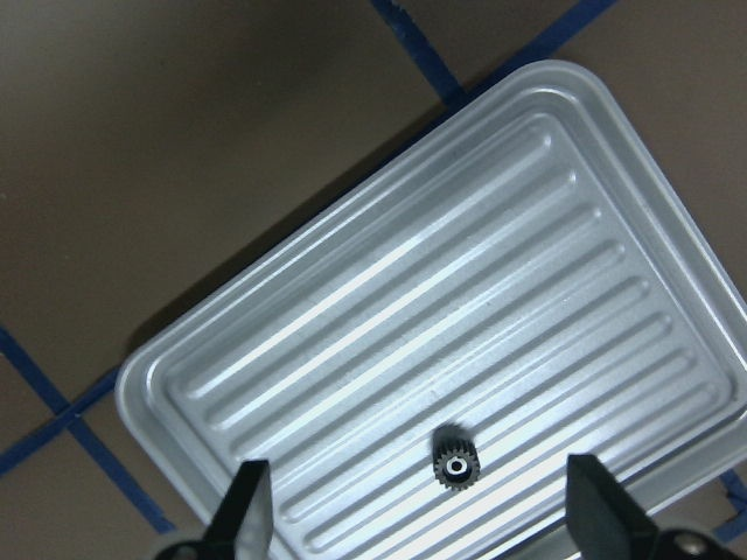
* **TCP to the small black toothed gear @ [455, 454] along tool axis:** 9.4 cm
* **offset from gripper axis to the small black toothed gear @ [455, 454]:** 2.6 cm right / 3.6 cm down
